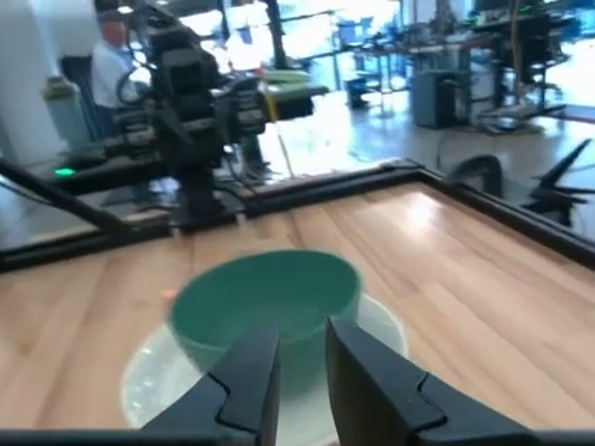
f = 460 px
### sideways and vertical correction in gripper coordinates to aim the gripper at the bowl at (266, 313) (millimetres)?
left: 11 / down: 140

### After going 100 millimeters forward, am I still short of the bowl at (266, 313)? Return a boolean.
true

